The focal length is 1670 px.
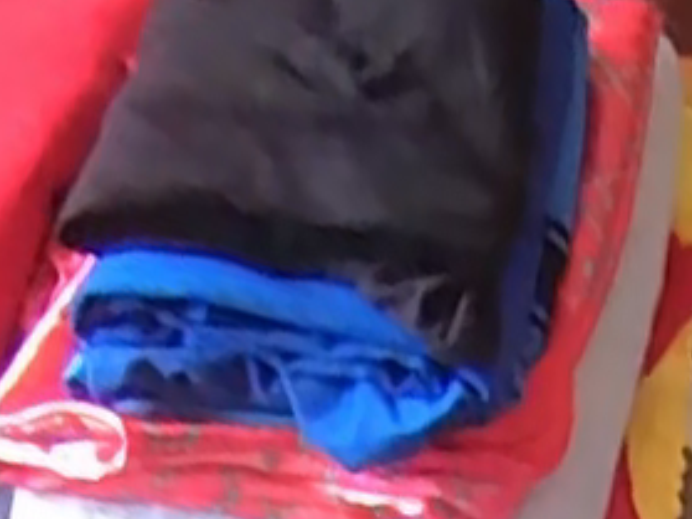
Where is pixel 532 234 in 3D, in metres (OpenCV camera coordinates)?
(0.064, -0.008, 0.575)

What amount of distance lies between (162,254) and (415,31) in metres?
0.123

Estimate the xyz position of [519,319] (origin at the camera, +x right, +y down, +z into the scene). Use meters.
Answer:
(0.057, 0.020, 0.552)

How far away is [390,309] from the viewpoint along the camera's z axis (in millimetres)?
511

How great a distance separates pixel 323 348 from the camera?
0.518 meters

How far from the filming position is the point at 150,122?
1.840 feet

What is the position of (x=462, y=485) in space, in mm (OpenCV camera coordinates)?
(36, 70, 516)

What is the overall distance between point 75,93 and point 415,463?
22.2 centimetres

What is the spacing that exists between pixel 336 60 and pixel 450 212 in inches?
3.08

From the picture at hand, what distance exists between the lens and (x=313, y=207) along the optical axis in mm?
529

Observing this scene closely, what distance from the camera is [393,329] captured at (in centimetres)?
50.7

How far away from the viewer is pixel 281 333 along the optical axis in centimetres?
52.0

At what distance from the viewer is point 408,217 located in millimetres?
524

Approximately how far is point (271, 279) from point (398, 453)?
2.66 inches

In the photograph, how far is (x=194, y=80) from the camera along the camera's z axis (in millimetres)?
577

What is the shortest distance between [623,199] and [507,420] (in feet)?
0.533

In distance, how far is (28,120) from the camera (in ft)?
2.094
